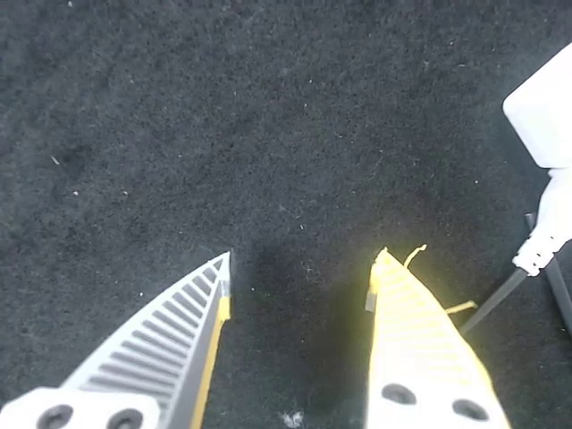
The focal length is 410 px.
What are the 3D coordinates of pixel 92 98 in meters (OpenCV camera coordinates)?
(-0.059, -0.035, 0.131)

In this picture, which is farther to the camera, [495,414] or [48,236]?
[48,236]

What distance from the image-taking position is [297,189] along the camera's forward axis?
140 mm

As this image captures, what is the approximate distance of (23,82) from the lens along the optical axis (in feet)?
0.422

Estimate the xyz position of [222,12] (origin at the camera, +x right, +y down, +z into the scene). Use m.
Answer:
(-0.017, -0.063, 0.132)

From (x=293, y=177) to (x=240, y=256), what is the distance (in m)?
0.033

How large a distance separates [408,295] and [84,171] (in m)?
0.106

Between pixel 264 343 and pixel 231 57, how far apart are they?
0.098m

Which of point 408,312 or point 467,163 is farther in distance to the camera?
point 467,163

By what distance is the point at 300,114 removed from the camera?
0.450 feet

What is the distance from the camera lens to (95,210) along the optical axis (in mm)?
135

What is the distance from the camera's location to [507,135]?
144mm

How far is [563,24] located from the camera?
14.2cm

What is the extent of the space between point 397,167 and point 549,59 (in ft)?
0.216

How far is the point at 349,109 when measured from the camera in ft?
0.454

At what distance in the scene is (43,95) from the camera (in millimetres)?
129

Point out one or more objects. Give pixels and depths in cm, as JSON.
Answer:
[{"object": "white socket block", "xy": [545, 111], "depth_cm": 13.1}]

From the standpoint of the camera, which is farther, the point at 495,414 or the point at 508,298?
the point at 508,298
